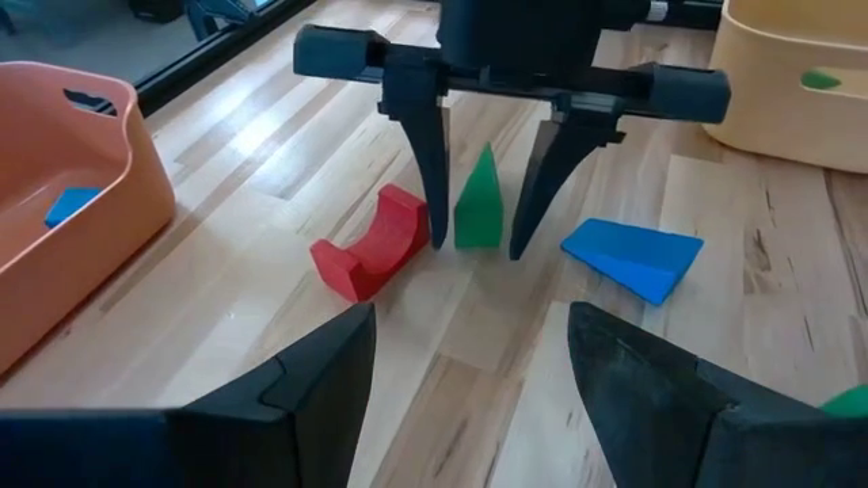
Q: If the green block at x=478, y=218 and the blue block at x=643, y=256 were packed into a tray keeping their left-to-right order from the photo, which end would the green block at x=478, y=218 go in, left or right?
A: left
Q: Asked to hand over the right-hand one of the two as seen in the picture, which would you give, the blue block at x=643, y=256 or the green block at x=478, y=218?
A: the blue block
